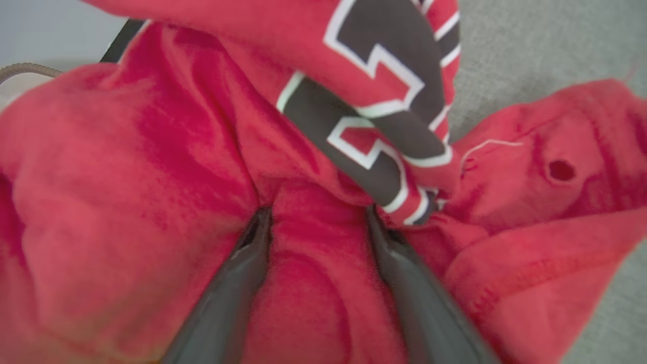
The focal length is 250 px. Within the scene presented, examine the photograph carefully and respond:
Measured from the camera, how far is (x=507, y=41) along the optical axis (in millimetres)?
109

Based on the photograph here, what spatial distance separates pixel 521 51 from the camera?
0.356ft

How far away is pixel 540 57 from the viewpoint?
0.109 metres

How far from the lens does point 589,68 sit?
0.108 meters

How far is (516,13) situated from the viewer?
0.111 meters

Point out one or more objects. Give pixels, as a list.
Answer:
- garment (125, 176)

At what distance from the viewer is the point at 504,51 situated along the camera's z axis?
0.108m

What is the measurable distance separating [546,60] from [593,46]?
28mm

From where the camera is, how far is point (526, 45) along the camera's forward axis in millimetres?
109

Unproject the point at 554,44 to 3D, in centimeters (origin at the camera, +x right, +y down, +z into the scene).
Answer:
(10.9, -7.0, 11.0)

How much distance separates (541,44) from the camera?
10.9 cm

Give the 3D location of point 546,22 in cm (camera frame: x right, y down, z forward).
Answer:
(10.6, -8.1, 11.0)
